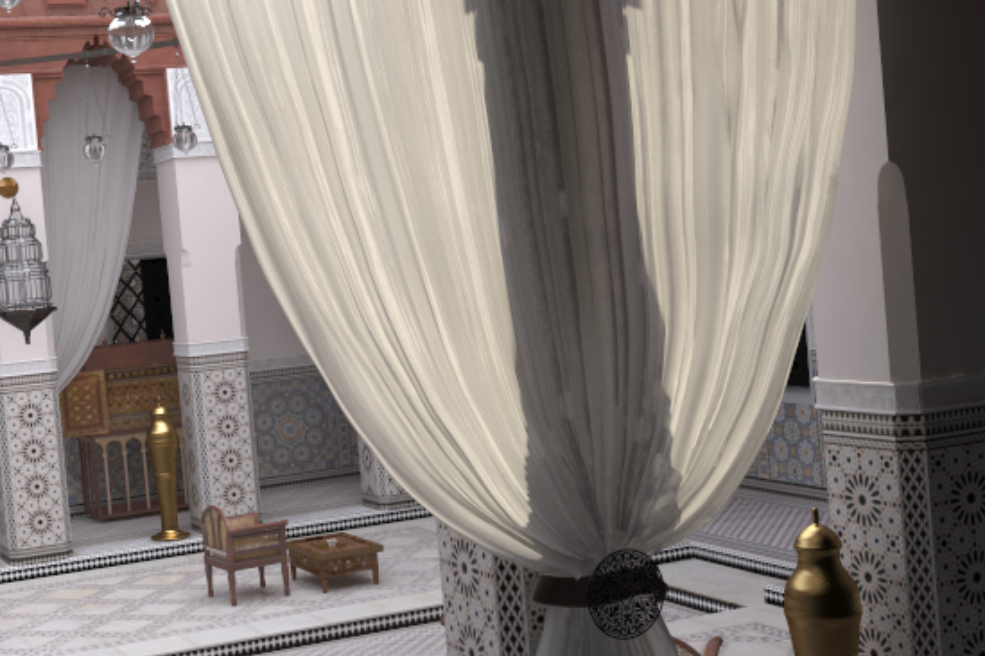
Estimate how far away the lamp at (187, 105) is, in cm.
503.5
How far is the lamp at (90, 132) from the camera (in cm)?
513.2
